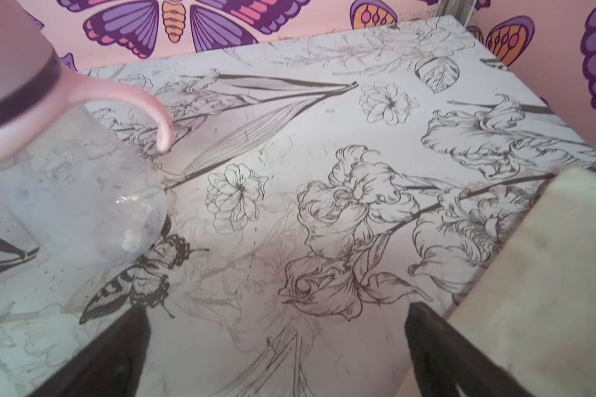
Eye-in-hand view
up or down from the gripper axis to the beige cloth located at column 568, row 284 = down
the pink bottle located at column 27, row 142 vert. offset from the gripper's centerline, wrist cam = up 5 centimeters
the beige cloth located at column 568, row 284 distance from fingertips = 18 centimeters
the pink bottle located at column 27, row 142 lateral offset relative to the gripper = left 11 centimeters
